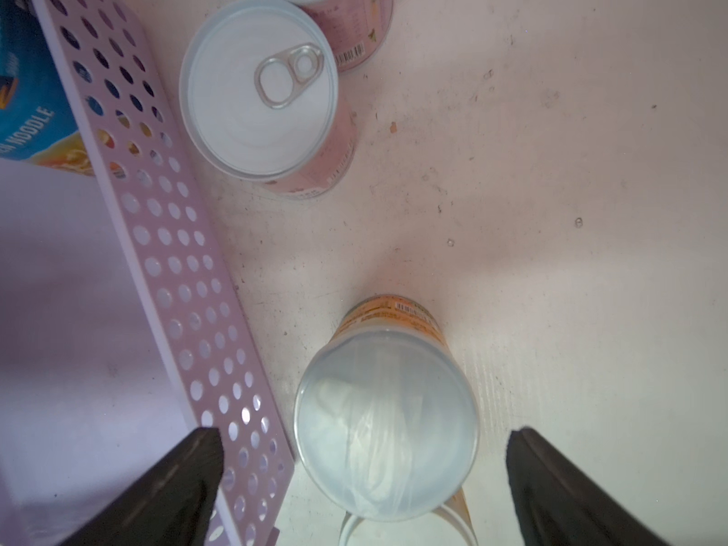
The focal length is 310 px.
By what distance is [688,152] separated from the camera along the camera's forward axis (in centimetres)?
17.8

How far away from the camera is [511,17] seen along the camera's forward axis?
0.598 feet

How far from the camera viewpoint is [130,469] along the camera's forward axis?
9.30 inches

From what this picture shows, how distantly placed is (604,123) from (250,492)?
0.286m

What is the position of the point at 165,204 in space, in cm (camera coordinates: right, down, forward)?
(-11.1, -3.6, 17.4)

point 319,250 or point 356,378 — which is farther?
point 319,250

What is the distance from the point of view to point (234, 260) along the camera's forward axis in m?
0.215

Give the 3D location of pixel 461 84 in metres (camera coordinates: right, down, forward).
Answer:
(0.061, -0.109, 0.189)

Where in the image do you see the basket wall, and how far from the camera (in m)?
(174, 265), 0.167 m

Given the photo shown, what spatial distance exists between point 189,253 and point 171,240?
1.3 cm

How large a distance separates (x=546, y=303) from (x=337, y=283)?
0.137 m

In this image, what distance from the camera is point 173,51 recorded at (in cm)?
20.7

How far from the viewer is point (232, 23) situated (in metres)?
0.142

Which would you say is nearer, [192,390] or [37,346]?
[192,390]

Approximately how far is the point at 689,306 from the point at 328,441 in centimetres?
22.9

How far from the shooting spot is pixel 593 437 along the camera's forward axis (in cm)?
19.8

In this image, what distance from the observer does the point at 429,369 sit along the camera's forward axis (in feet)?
0.394

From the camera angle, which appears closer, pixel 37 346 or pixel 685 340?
pixel 685 340
